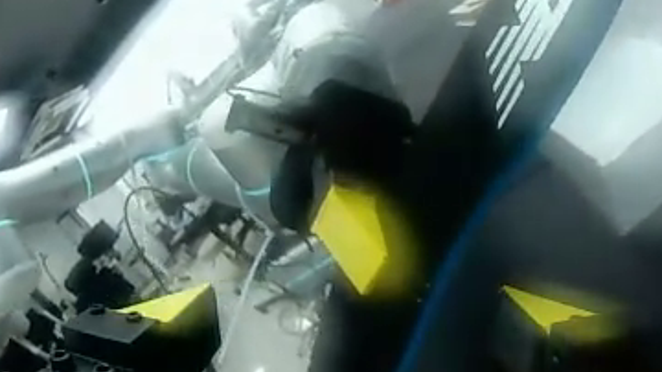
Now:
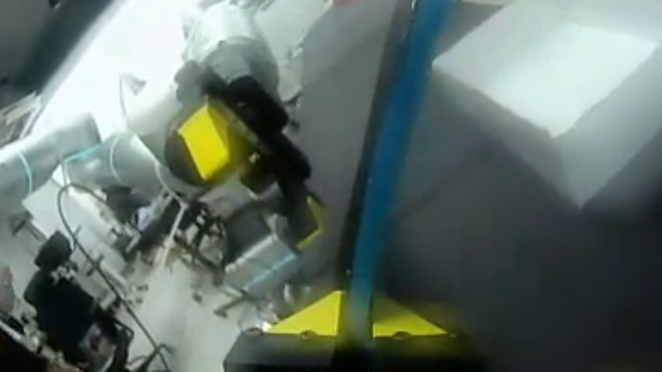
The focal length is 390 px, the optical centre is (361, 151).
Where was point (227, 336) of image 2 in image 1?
[268, 332]
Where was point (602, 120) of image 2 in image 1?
[652, 148]
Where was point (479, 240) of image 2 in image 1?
[521, 263]
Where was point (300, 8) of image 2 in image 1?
[350, 7]
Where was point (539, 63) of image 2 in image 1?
[590, 82]
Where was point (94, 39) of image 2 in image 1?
[142, 35]
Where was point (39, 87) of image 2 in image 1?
[87, 80]
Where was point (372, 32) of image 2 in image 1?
[421, 34]
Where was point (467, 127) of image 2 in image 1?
hidden
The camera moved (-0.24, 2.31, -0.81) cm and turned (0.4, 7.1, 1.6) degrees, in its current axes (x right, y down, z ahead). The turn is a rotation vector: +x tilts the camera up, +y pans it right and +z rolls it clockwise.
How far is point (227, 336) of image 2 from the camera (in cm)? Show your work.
In image 1: (268, 332)
Lens distortion: too large to triangulate
Estimated depth ≈ 203.0 cm
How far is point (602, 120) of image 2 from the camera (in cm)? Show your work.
In image 1: (652, 148)
Lens distortion: too large to triangulate
Estimated depth ≈ 33.2 cm
